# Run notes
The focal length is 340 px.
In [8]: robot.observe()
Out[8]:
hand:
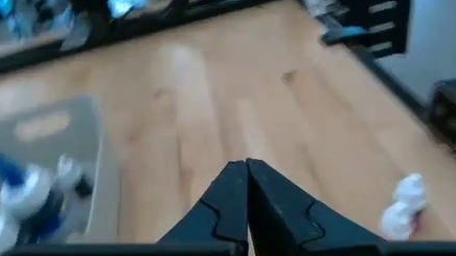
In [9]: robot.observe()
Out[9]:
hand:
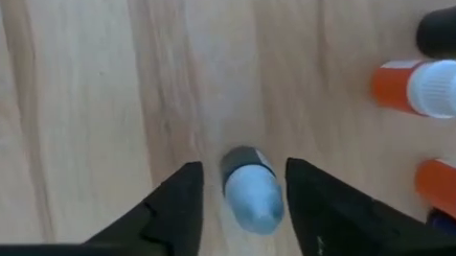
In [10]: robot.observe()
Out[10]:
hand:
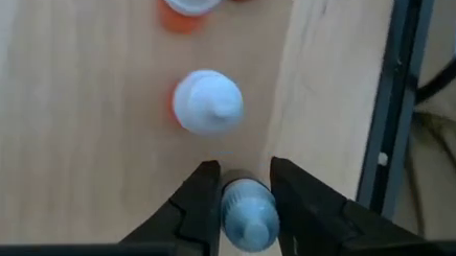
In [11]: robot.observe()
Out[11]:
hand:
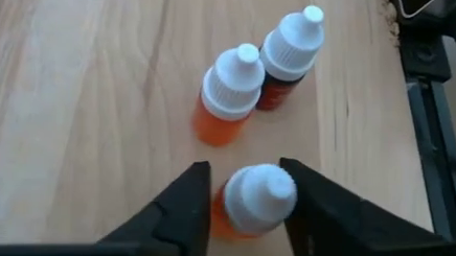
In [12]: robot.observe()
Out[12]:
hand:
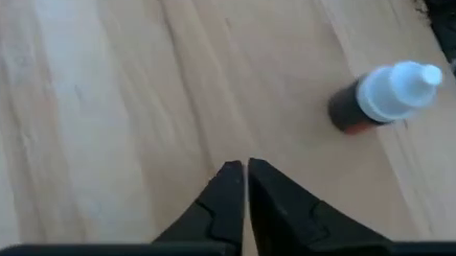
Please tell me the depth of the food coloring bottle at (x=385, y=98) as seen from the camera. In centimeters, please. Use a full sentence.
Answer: The depth of the food coloring bottle at (x=385, y=98) is 10.4cm.
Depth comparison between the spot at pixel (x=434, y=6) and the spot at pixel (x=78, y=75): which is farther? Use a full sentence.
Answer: Comparing how far the spot at pixel (x=434, y=6) and the spot at pixel (x=78, y=75) are from the camera, the farther is the spot at pixel (x=434, y=6).
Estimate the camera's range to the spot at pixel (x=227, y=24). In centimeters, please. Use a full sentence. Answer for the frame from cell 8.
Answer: In camera coordinates, the spot at pixel (x=227, y=24) has a depth of 58.1cm.
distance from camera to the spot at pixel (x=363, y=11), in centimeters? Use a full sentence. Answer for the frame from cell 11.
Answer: The distance between the lens and the spot at pixel (x=363, y=11) is 16.1cm.
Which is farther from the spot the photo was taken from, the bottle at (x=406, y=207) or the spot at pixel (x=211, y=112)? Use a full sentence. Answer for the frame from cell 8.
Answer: Of the pair the bottle at (x=406, y=207) and the spot at pixel (x=211, y=112), the one farther out is the spot at pixel (x=211, y=112).
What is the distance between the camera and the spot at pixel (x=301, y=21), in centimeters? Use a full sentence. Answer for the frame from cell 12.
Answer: The distance from the camera to the spot at pixel (x=301, y=21) comes out to 14.0cm.
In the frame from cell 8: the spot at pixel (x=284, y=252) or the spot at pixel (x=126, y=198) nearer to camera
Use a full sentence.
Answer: Between the spot at pixel (x=284, y=252) and the spot at pixel (x=126, y=198), the lens is nearest to the spot at pixel (x=284, y=252).
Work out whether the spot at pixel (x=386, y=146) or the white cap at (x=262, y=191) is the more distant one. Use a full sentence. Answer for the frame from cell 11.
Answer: Of the pair the spot at pixel (x=386, y=146) and the white cap at (x=262, y=191), the one farther out is the spot at pixel (x=386, y=146).
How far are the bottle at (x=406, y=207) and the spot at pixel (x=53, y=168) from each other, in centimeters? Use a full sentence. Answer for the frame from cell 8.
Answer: The bottle at (x=406, y=207) and the spot at pixel (x=53, y=168) are 33.7cm apart.
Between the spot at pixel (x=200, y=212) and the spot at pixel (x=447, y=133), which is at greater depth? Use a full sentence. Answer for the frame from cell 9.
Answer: Comparing how far the spot at pixel (x=200, y=212) and the spot at pixel (x=447, y=133) are from the camera, the farther is the spot at pixel (x=447, y=133).
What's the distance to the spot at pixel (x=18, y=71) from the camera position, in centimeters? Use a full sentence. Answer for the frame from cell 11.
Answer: The camera sees the spot at pixel (x=18, y=71) at a depth of 11.6cm.
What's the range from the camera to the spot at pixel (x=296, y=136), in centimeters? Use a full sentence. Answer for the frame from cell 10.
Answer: The spot at pixel (x=296, y=136) appears at a camera distance of 12.7cm.
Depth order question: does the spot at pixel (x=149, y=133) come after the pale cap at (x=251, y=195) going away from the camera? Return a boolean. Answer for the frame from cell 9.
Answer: True
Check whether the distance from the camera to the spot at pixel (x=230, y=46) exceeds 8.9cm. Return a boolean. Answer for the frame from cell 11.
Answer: True
